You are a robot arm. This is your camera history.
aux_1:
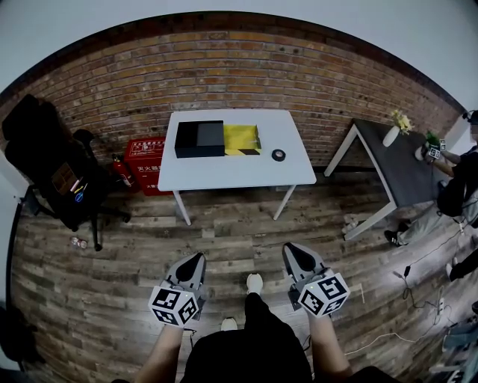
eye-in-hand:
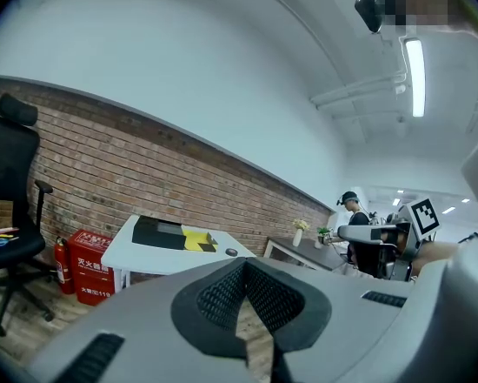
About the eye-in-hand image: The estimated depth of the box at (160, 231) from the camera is 23.0 in.
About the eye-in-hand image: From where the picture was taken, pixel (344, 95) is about 50.5 in away.
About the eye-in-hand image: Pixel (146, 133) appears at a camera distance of 30.5 in.
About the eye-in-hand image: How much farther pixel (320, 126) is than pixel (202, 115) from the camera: 34.9 in.
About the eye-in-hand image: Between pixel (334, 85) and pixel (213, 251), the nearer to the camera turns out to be pixel (213, 251).
